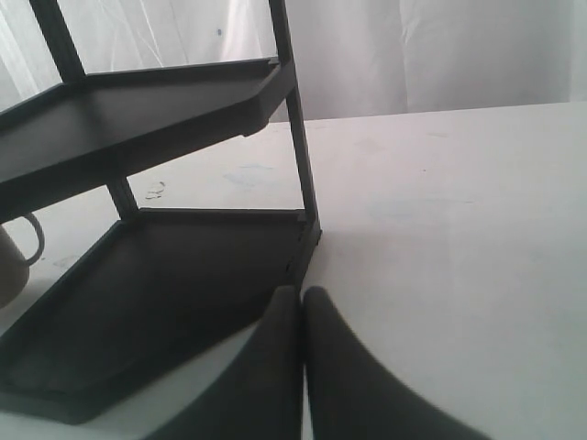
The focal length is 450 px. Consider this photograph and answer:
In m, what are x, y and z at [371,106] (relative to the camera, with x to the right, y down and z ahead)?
(0.132, -0.159, 0.758)

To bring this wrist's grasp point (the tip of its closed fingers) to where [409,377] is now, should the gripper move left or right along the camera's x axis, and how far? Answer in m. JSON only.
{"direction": "right", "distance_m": 0.073}

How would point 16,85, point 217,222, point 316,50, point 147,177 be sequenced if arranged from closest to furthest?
point 217,222, point 147,177, point 316,50, point 16,85

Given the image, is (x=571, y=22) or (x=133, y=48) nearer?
(x=571, y=22)

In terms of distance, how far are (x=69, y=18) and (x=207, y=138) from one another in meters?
0.72

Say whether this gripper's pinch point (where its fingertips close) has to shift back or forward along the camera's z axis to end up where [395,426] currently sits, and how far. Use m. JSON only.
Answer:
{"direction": "back", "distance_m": 0.061}

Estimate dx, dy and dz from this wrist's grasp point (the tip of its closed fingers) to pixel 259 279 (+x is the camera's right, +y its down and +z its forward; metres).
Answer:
(-0.030, 0.033, 0.268)

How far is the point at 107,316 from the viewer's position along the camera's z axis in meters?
0.38

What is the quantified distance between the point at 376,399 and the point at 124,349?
0.32 meters

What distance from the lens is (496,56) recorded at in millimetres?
667

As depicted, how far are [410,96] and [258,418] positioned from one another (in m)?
0.72

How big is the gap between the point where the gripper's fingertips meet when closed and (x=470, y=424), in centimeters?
19.3

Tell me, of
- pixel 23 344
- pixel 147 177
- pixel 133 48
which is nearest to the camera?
pixel 23 344

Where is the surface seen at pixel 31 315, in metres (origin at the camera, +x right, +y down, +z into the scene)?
(-0.224, 0.098, 0.393)

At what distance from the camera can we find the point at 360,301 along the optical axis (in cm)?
35.4

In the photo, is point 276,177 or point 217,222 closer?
point 217,222

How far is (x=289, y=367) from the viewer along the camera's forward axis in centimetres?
8.0

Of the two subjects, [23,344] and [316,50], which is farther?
[316,50]

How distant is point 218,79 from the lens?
365 millimetres

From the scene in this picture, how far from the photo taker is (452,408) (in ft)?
0.88

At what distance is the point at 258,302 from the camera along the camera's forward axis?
36.0 cm

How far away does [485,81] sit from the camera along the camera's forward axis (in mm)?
689

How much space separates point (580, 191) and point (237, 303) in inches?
13.16

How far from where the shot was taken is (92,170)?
0.880 ft

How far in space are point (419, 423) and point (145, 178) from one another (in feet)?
2.01

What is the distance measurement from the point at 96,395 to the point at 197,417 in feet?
0.95

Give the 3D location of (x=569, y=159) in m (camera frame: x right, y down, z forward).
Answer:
(0.290, -0.044, 0.479)
